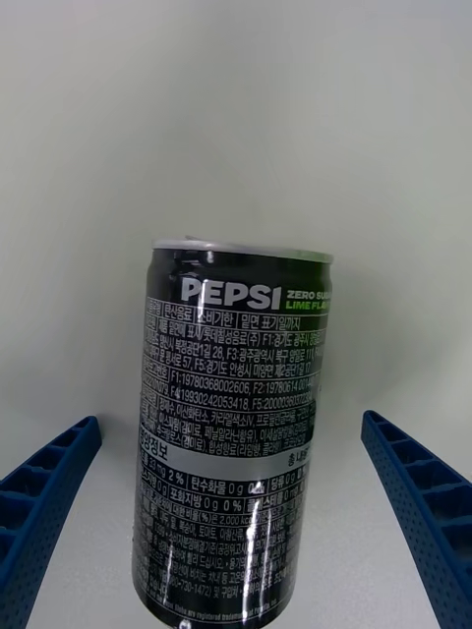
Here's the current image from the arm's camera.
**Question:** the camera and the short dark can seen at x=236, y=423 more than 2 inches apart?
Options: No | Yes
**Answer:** Yes

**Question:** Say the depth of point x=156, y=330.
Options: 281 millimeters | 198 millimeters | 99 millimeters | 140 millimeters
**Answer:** 99 millimeters

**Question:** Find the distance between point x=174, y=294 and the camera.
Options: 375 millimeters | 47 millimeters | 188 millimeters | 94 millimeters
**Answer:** 94 millimeters

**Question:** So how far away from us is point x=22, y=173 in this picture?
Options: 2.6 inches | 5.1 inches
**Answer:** 5.1 inches

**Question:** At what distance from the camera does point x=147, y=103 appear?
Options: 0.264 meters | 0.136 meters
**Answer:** 0.136 meters

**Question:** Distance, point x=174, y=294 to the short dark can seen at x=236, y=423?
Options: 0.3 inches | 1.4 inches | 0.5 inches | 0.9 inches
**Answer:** 1.4 inches

